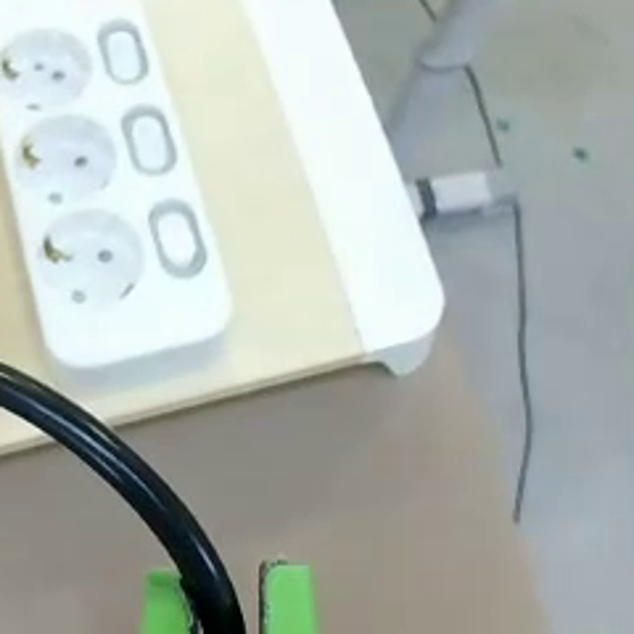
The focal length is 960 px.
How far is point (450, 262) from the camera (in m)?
1.405
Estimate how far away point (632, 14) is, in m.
1.577
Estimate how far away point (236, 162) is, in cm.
39.7
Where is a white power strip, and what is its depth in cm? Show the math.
Position in the image: (96, 202)
Opposite edges: (6, 176), (181, 135)
Size in the image = sqrt((181 - 6)**2 + (176 - 135)**2) = 180 px
Real size ~ 6.8 cm
Depth = focal length * real size / size in the image = 960 * 6.8 / 180 = 36.3 cm
